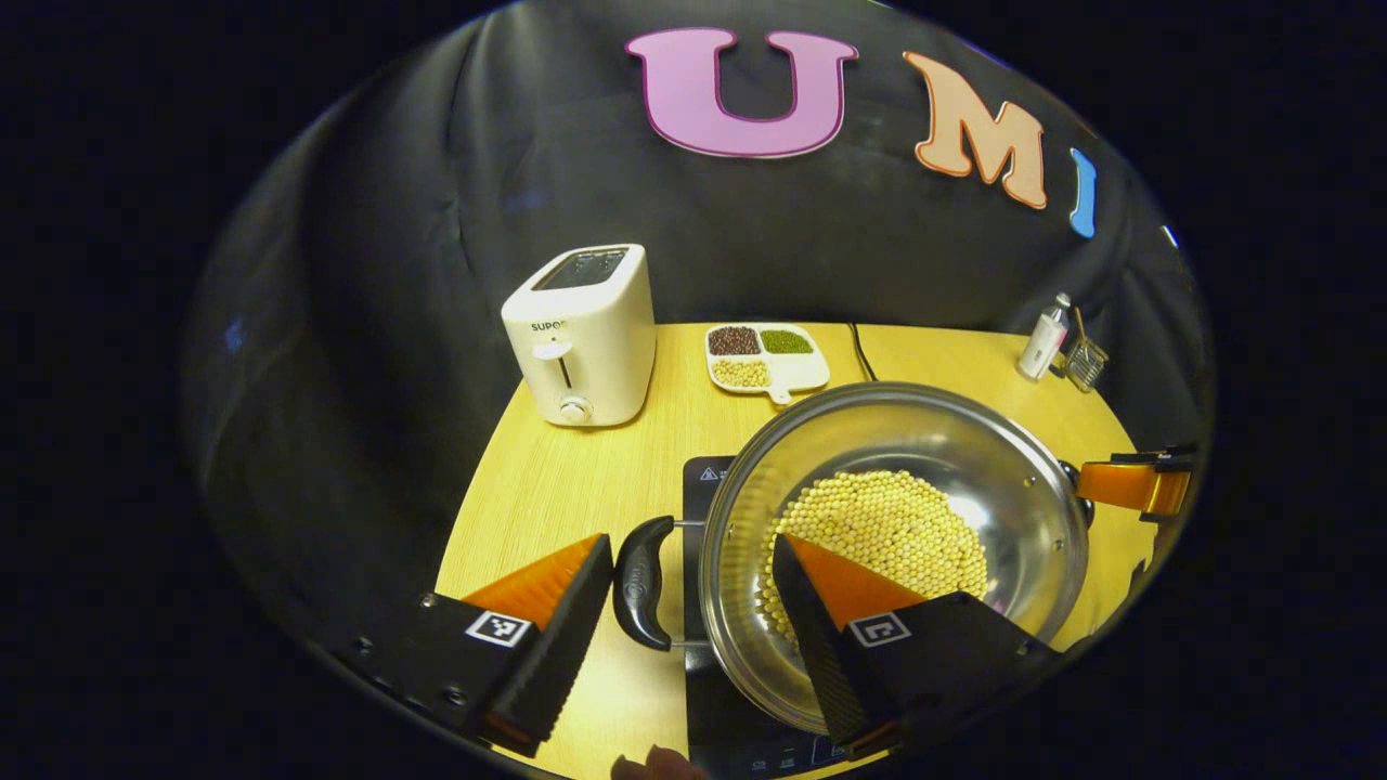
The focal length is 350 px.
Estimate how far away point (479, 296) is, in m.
0.456
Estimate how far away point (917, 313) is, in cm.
51.9
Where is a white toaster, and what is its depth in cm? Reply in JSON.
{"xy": [582, 333], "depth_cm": 28.4}
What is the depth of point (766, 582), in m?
0.167
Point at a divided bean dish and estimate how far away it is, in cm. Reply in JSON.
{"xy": [765, 355], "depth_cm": 43.1}
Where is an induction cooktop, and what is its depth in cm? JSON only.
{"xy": [700, 481], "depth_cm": 26.1}
